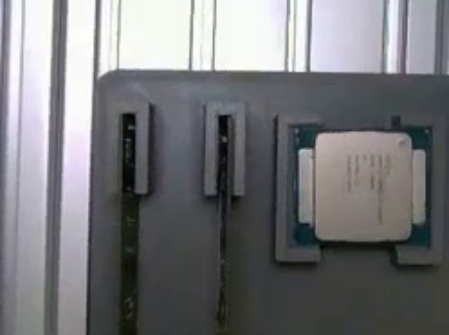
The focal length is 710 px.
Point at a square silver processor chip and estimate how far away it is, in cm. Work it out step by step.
Pixel: (363, 168)
Opposite edges: (363, 132), (363, 242)
Span in the image = 242 − 132 = 110 px
Real span ≈ 4.2 cm
Depth = focal length × real span ÷ span in the image = 710 × 4.2 ÷ 110 = 27.1 cm
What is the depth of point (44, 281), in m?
0.295
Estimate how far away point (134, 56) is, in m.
0.294
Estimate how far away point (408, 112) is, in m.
0.279
